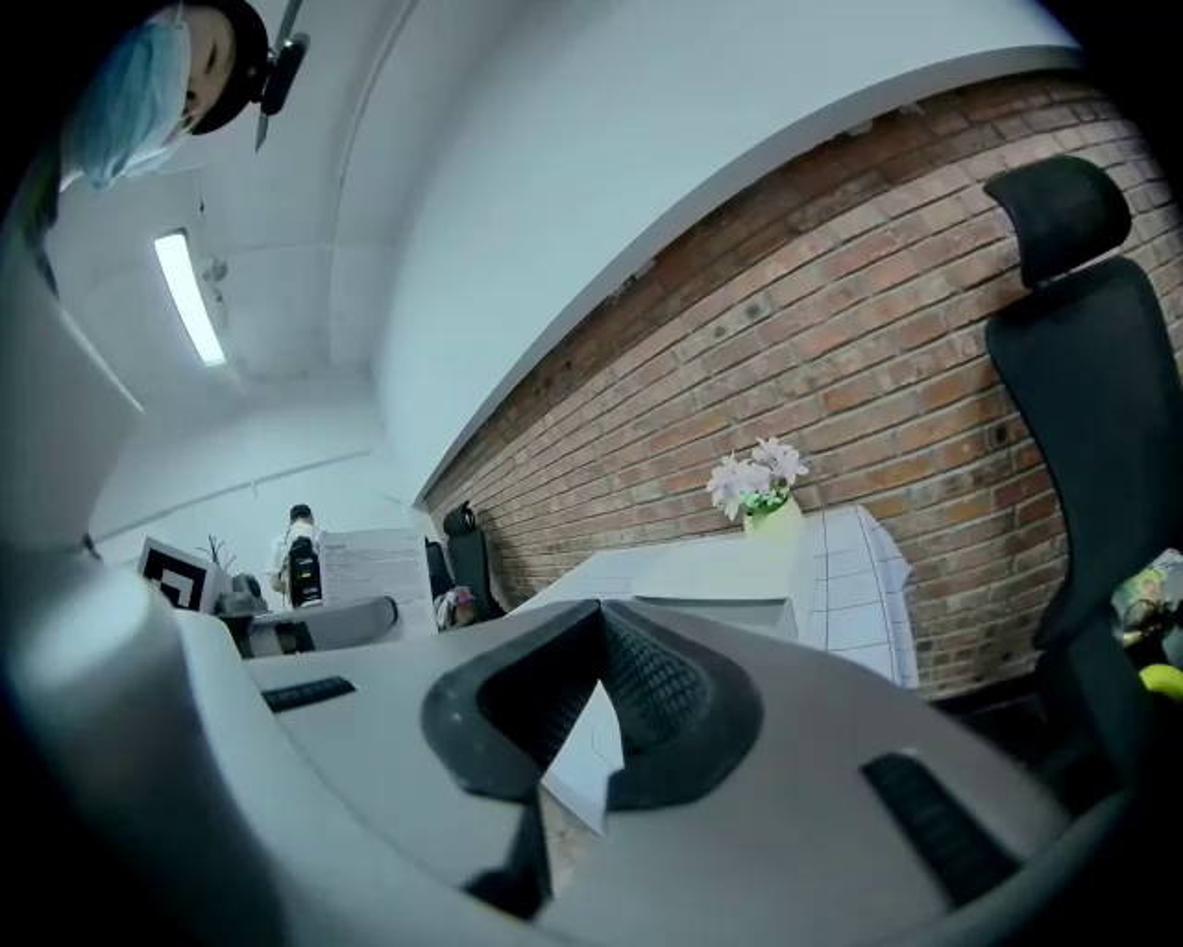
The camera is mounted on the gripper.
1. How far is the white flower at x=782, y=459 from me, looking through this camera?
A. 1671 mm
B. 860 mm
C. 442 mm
C
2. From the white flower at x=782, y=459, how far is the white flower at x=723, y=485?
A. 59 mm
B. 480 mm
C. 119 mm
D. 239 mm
C
